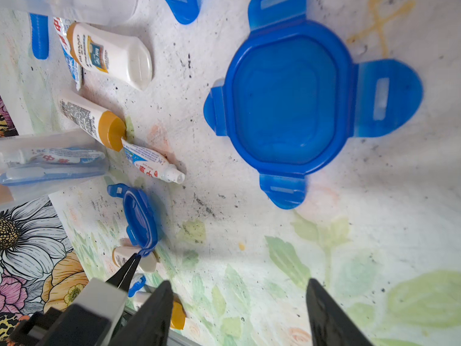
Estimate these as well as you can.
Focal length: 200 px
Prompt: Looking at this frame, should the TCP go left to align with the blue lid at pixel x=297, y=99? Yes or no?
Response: no

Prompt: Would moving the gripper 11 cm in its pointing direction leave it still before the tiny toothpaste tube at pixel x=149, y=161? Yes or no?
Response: yes

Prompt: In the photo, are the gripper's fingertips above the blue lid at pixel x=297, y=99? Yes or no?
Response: no

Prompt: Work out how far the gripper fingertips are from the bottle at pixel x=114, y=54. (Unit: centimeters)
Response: 19.7 cm

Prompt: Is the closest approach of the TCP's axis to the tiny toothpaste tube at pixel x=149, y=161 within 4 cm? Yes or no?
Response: no

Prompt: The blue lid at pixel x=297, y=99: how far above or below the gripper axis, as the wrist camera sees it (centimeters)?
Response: up 6.9 cm

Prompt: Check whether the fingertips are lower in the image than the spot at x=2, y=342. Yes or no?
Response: no

